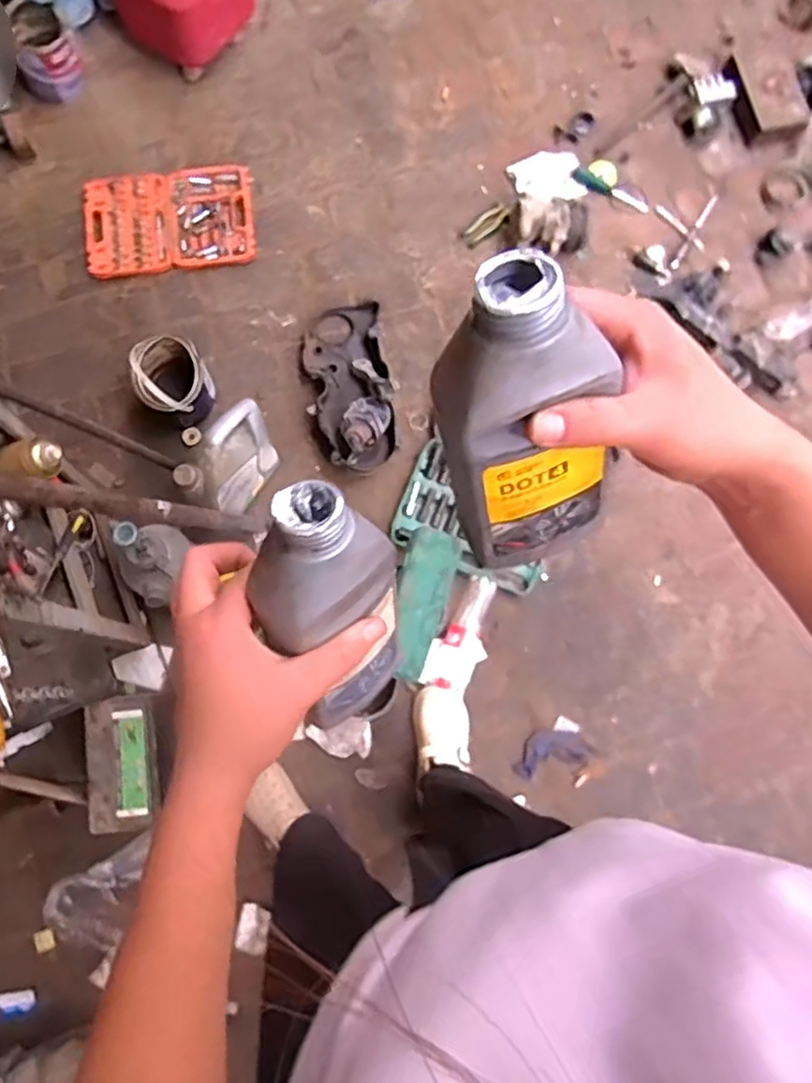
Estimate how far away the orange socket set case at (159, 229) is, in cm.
153.8
